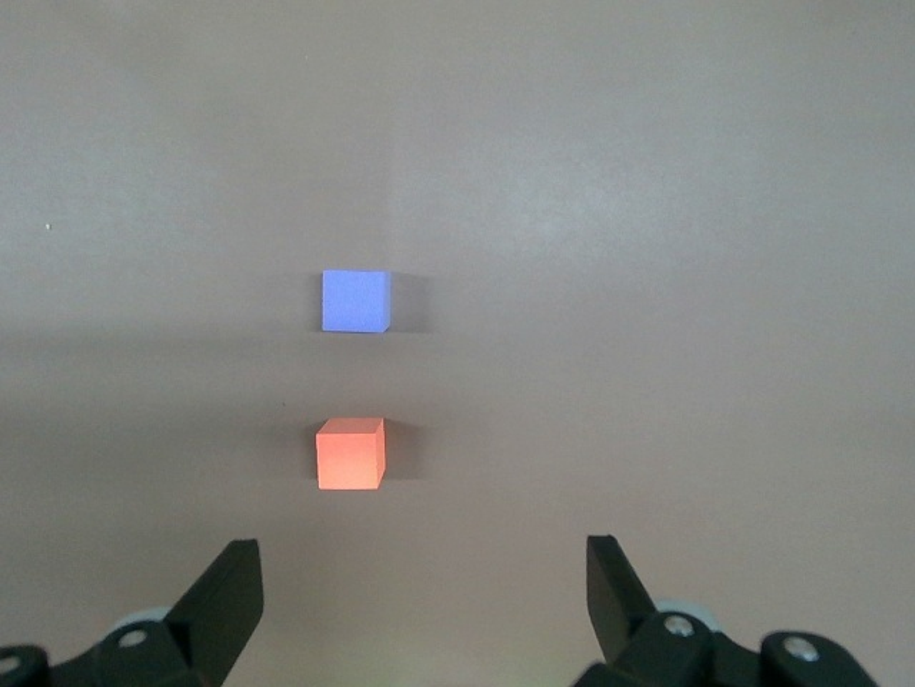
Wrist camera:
gripper opening for the blue block @ (x=358, y=296) (m) ... 0.064
the orange block @ (x=350, y=442) breadth (m) ... 0.068
the blue block @ (x=358, y=296) camera distance (m) ... 0.543
